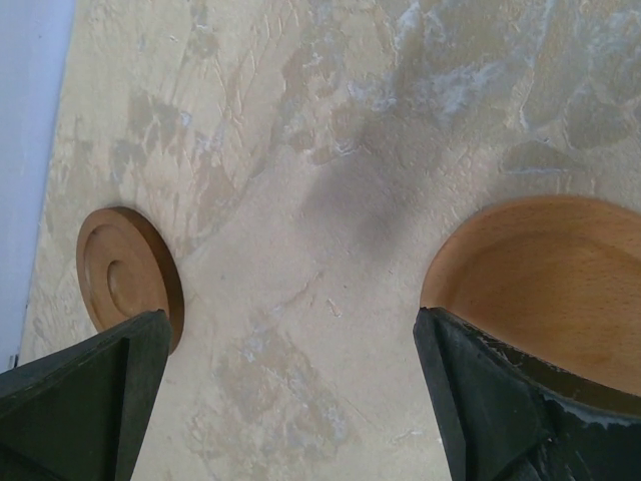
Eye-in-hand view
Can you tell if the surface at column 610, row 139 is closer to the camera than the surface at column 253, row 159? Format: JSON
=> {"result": true}
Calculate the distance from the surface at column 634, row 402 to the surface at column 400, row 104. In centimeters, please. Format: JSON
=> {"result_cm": 12.1}
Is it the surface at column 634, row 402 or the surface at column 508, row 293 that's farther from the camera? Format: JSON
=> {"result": "surface at column 508, row 293"}
